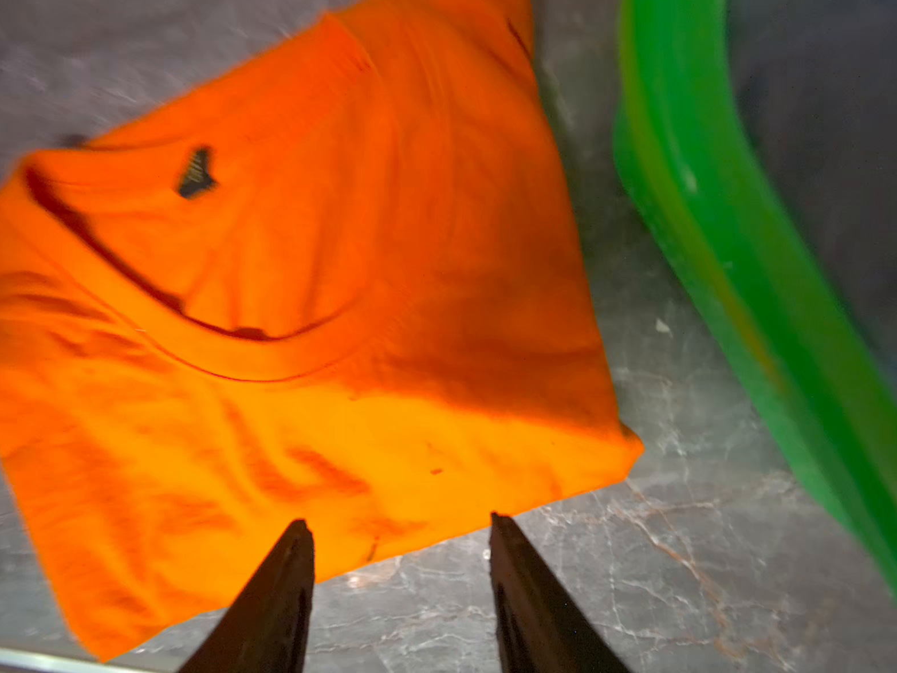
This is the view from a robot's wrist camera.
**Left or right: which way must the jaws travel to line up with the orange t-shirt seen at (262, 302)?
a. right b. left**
b. left

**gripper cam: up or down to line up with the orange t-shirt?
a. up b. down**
a. up

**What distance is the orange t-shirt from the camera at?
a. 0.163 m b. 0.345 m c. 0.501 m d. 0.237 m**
a. 0.163 m

